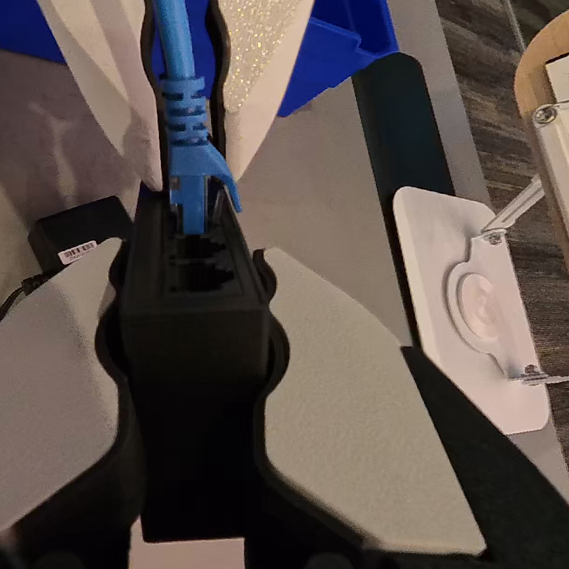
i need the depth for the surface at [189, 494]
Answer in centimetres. About 9.5 cm from the camera.
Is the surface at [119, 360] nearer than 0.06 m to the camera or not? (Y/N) N
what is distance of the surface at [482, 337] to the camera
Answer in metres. Around 0.493 m.
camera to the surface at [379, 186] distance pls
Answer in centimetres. Looks like 48.0 cm.
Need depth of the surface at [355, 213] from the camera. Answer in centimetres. About 44.8 cm from the camera.
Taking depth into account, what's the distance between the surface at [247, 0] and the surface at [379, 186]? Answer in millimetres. Around 370 mm.
